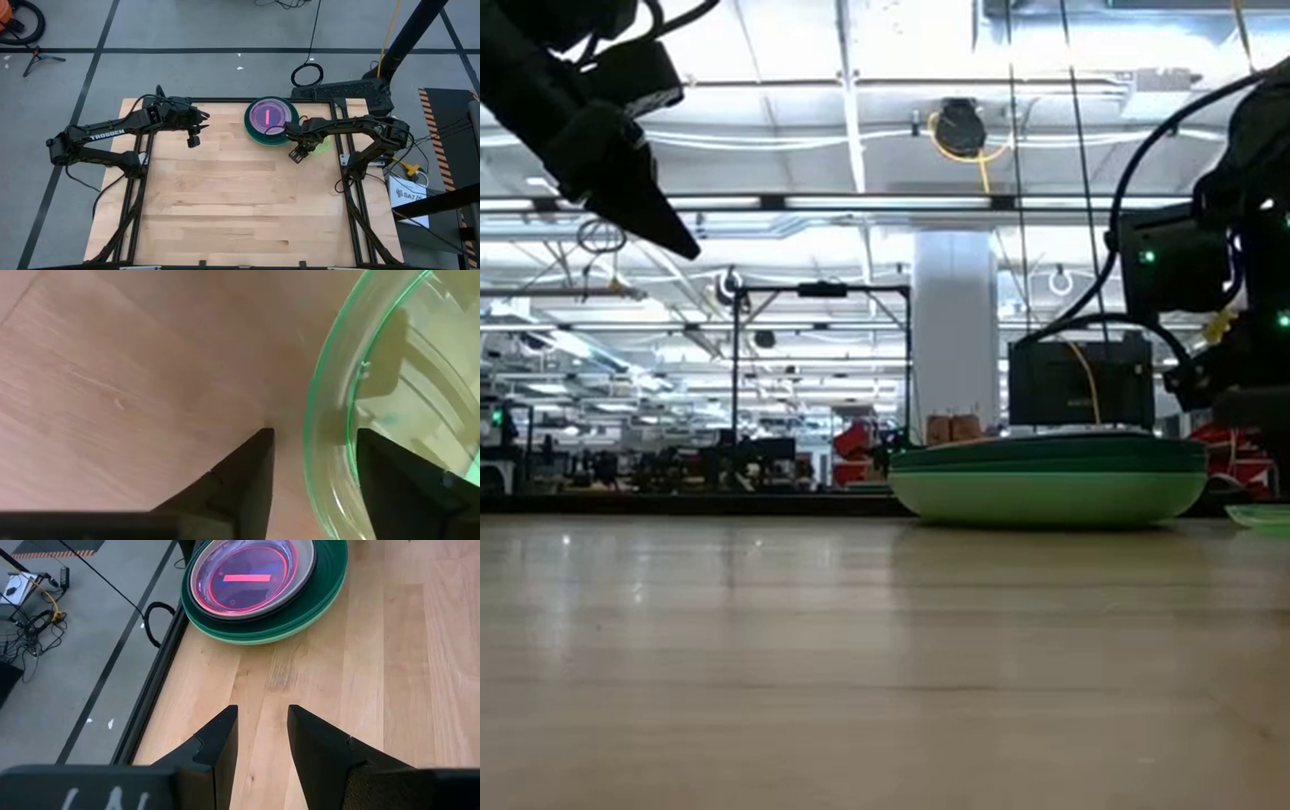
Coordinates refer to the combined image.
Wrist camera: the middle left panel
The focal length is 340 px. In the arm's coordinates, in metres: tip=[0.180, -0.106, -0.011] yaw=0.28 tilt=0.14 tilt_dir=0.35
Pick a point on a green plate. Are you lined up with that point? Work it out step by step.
Green plate: pixel (447, 350)
Spot straight below the gripper: (313, 440)
Error right in the image ~ 0.044 m
Error up in the image ~ 0.028 m
Image right, in the arm's axes = (cos(yaw), sin(yaw)) = (cos(0.28), sin(0.28)) = (0.961, 0.276)
Image up, in the arm's axes = (-sin(yaw), cos(yaw)) = (-0.276, 0.961)
Move = error right * image right + error up * image up = 0.044 * (0.961, 0.276) + 0.028 * (-0.276, 0.961) = (0.035, 0.039) m
Target = tip + move = (0.180, -0.106) + (0.035, 0.039) = (0.215, -0.067) m
Distance to move = sqrt(0.035**2 + 0.039**2) = 0.052 m
Lined up (within 0.02 m)? 0.052 >= 0.02, so no
